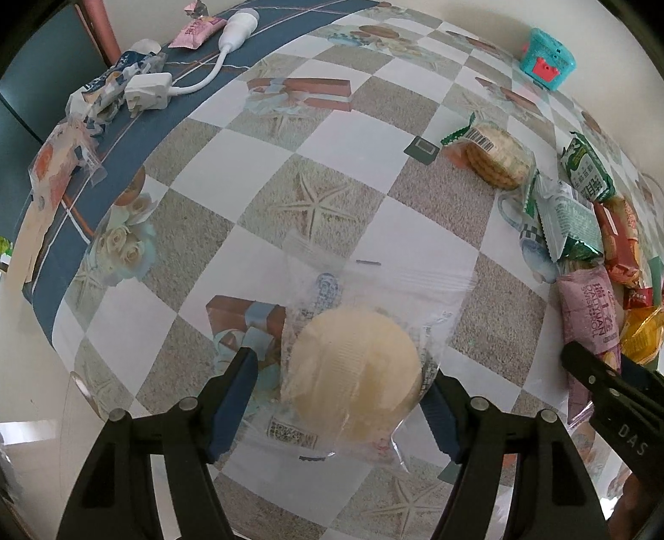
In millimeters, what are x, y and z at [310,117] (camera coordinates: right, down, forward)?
(-15, -112, 169)

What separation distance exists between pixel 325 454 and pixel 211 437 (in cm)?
7.1

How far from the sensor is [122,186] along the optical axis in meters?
0.153

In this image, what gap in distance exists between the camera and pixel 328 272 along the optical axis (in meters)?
0.135

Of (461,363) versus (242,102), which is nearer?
(461,363)

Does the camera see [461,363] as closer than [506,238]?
Yes

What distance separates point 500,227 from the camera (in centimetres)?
14.6

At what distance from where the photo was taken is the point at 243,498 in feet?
0.314

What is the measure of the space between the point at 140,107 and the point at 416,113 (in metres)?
0.255

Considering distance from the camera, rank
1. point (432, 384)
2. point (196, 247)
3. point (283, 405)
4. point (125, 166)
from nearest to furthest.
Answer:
point (432, 384)
point (283, 405)
point (196, 247)
point (125, 166)

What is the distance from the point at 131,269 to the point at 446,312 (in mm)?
193

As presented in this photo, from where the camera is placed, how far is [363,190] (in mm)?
150

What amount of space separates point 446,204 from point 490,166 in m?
0.047

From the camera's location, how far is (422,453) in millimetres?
106

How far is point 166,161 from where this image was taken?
0.158 metres

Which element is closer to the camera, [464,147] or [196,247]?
[196,247]

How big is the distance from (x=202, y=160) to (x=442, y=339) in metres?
0.190

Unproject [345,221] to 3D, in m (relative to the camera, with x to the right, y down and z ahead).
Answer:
(0.008, -0.027, 0.144)

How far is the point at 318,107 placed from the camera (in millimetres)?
173

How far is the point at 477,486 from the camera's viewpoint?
0.126ft

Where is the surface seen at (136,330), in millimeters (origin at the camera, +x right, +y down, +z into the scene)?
(-118, 35, 122)

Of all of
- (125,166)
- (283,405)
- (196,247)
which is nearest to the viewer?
(283,405)

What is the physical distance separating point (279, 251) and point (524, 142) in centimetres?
24.3
